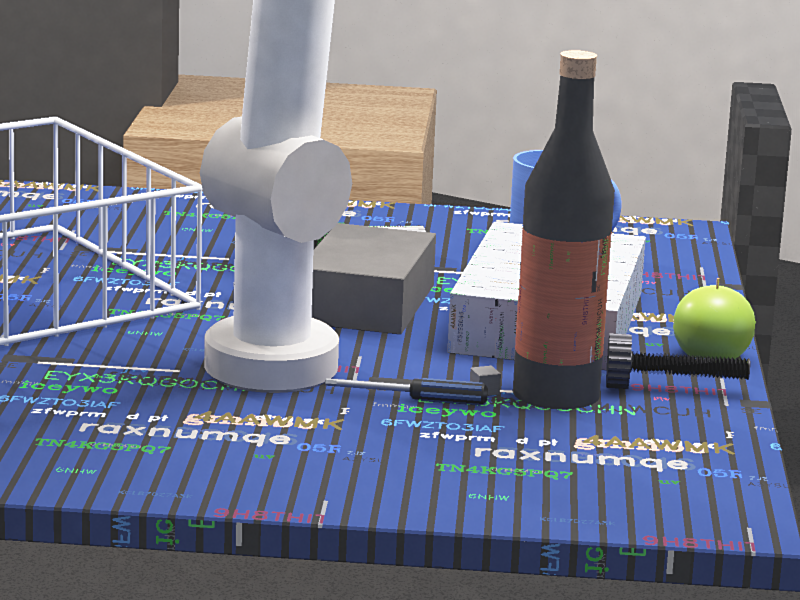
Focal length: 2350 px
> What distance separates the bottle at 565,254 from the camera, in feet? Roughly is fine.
6 ft
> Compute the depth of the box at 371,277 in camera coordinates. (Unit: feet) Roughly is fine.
7 ft
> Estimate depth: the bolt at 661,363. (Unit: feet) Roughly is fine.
7 ft
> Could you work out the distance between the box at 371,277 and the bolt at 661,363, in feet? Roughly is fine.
1 ft
